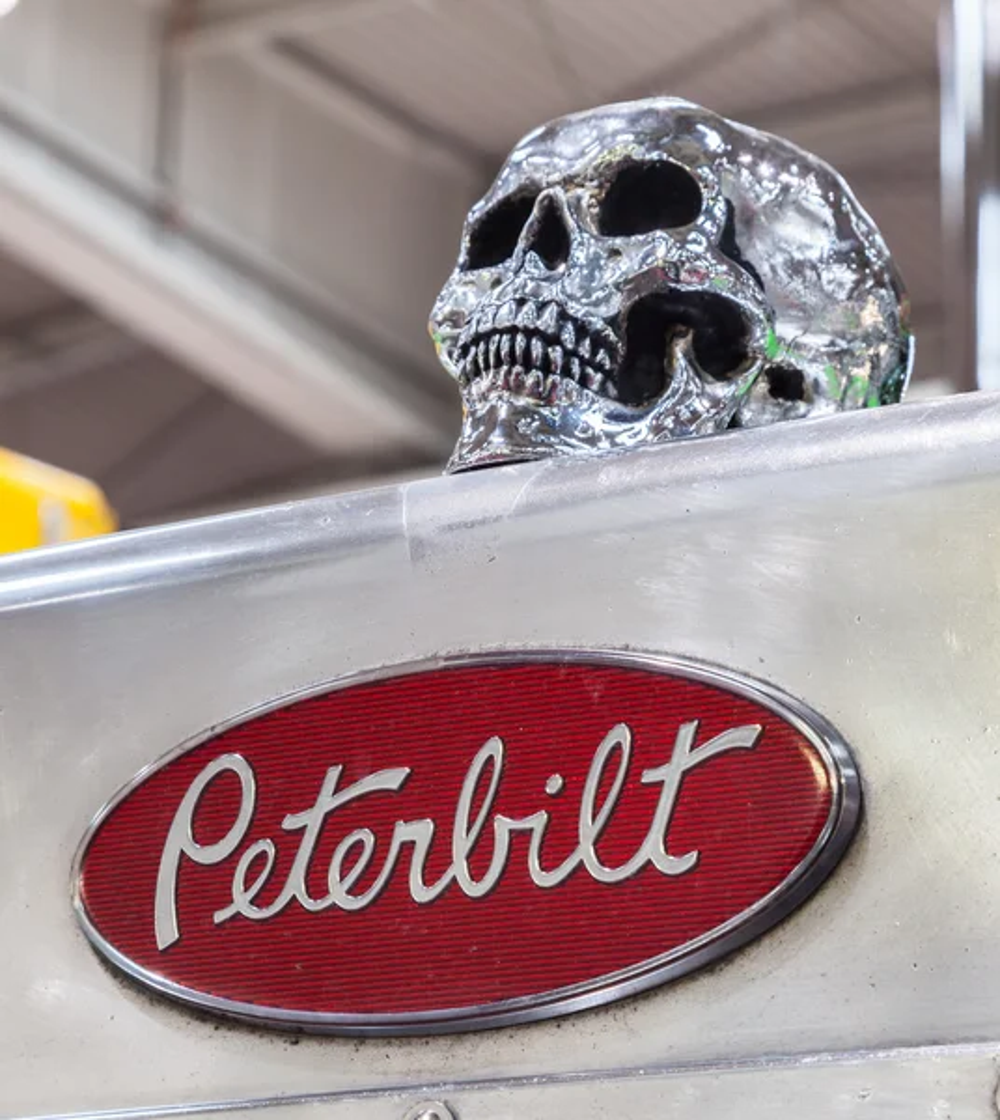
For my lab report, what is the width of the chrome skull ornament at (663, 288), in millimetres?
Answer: Maybe 138 millimetres.
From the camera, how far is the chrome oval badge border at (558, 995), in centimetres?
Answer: 101.8 centimetres.
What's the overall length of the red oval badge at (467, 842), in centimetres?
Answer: Somewhere around 26.3 centimetres.
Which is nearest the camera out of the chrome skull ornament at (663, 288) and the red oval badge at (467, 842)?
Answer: the red oval badge
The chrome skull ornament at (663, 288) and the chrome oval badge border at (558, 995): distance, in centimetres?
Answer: Around 36.0 centimetres, point to point.
